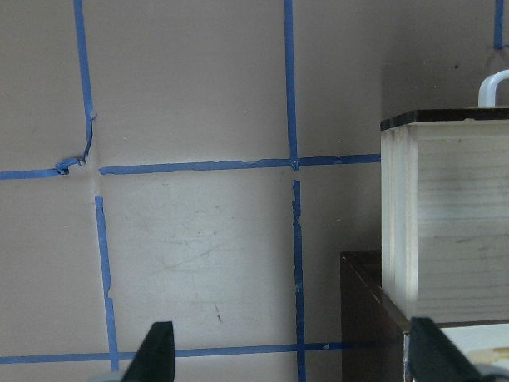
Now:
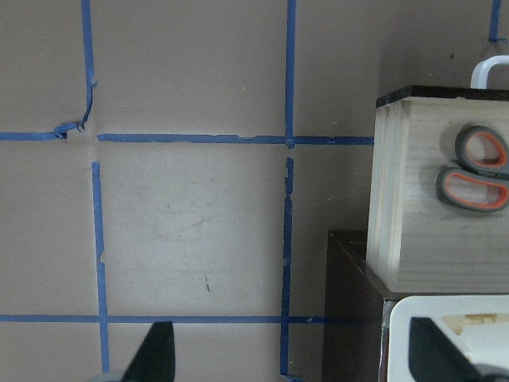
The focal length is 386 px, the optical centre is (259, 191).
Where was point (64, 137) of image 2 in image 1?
[66, 173]
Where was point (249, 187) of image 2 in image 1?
[255, 213]
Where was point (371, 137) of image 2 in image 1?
[378, 156]
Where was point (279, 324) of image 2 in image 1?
[294, 353]
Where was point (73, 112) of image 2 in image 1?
[74, 147]
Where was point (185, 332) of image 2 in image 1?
[199, 365]
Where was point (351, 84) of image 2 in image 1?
[354, 102]
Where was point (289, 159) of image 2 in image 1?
[295, 181]
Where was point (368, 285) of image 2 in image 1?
[385, 317]
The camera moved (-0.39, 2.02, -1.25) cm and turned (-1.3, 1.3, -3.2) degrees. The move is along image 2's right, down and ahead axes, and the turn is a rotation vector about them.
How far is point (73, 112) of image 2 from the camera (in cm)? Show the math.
Same point in image 1: (74, 147)
Lens distortion: small
With the camera's turn undone = (74, 147) rotated by (1.3, -1.3, 3.2) degrees = (66, 127)
Shift in y = 127 - 112 = 15 px
Pixels from centre = 127 - 191 = -64 px
Depth = (focal length * move down - pixels from centre * move ahead) / shift = (386 * 2.02 - (-64) * (-1.25)) / 15 = (779.72 - 80) / 15 = 699.72 / 15 = 46.6 cm
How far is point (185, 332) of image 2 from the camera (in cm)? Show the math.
Same point in image 1: (199, 365)
Lens distortion: small
With the camera's turn undone = (199, 365) rotated by (1.3, -1.3, 3.2) degrees = (181, 351)
Shift in y = 351 - 332 = 19 px
Pixels from centre = 351 - 191 = 160 px
Depth = (focal length * move down - pixels from centre * move ahead) / shift = (386 * 2.02 - 160 * (-1.25)) / 19 = (779.72 - (-200)) / 19 = 979.72 / 19 = 51.6 cm
